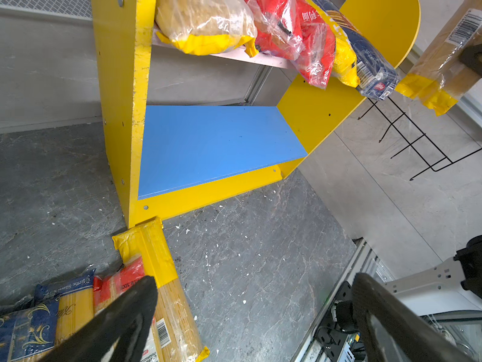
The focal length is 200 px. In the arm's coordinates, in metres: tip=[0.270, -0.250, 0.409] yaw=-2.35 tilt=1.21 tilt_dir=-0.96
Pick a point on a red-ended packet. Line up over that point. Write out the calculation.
Red-ended packet: at (314, 62)
Spot straight below the gripper: (161, 337)
Error right in the picture ≈ 0.065 m
Error up in the picture ≈ 0.222 m
Picture right, in the arm's axes = (cos(yaw), sin(yaw)) = (cos(-2.35), sin(-2.35)) = (-0.703, -0.711)
Picture up, in the arm's axes = (-sin(yaw), cos(yaw)) = (0.711, -0.703)
Move = error right * picture right + error up * picture up = 0.065 * (-0.703, -0.711) + 0.222 * (0.711, -0.703) = (0.112, -0.202) m
Target = tip + move = (0.270, -0.250) + (0.112, -0.202) = (0.382, -0.452) m
Length of the move = sqrt(0.112^2 + (-0.202)^2) = 0.231 m
Lined up before the move (within 0.02 m)? 0.231 >= 0.02, so no
